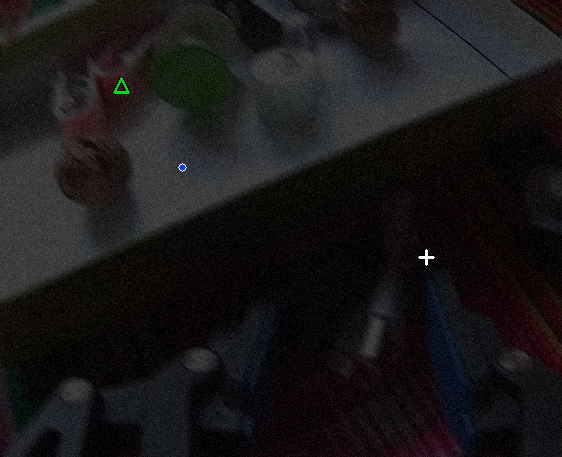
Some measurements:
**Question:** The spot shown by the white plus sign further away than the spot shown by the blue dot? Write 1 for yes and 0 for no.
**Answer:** 0

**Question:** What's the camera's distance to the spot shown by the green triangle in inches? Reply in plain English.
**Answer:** From the look of it, the spot shown by the green triangle is 6.8 in from the camera.

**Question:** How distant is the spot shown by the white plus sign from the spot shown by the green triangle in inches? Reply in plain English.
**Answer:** The actual distance between the spot shown by the green triangle and the spot shown by the white plus sign is close to 5.7 in.

